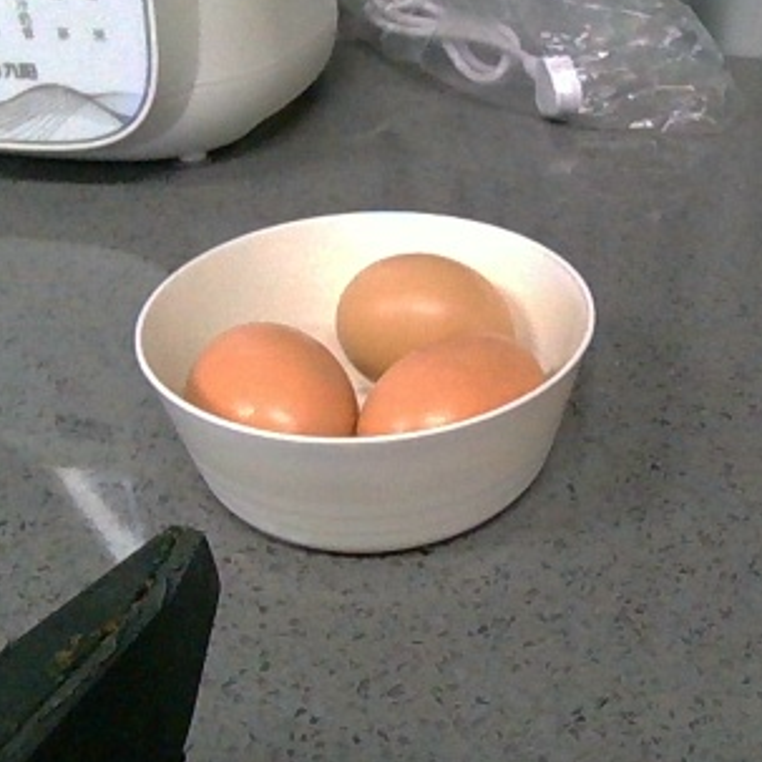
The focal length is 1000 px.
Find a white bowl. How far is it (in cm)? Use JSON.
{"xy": [396, 491], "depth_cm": 23.0}
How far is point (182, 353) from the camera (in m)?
0.267
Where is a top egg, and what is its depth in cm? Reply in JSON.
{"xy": [411, 303], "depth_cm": 28.1}
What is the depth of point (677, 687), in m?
0.219
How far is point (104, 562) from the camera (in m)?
0.249
